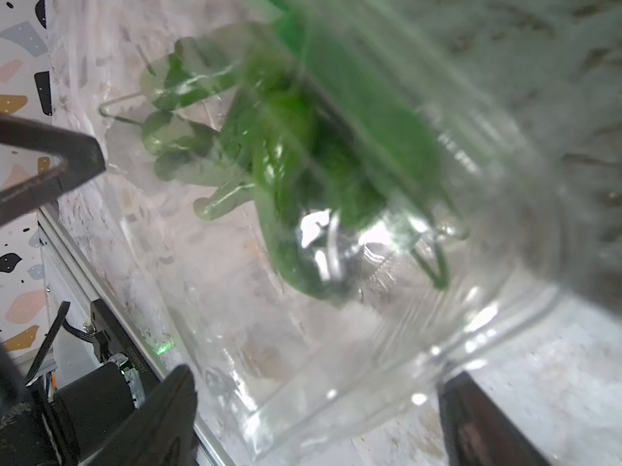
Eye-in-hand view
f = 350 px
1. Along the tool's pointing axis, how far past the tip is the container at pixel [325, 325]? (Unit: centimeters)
6.7 centimeters
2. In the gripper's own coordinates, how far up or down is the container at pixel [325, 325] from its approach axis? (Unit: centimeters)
5.2 centimeters down
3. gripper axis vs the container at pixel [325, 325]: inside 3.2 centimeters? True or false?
false
